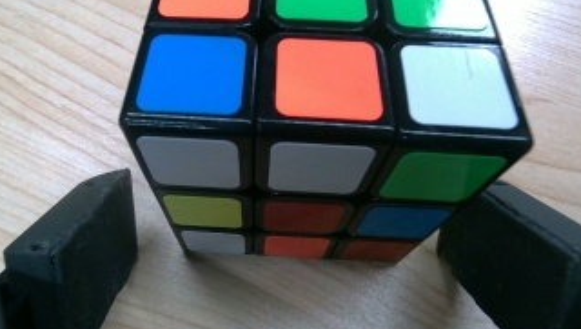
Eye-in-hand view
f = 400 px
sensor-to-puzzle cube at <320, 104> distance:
2 in
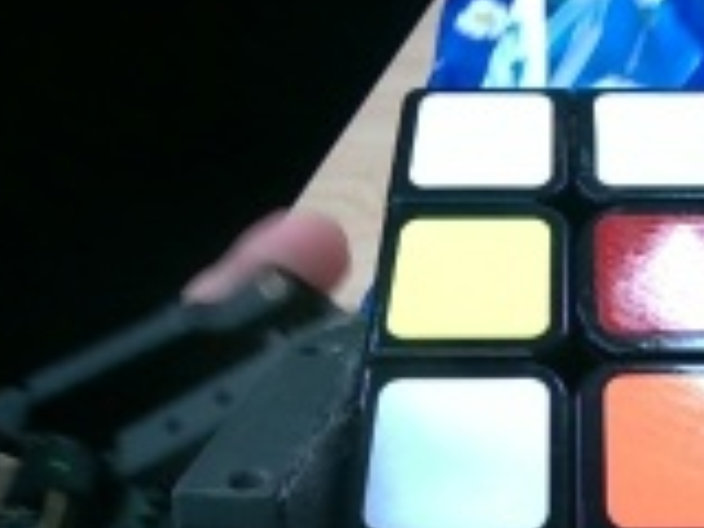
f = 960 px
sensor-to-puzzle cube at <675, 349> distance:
3 in
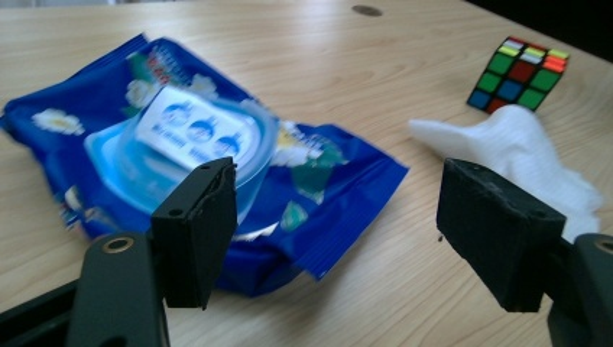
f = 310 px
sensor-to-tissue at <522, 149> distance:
8 in
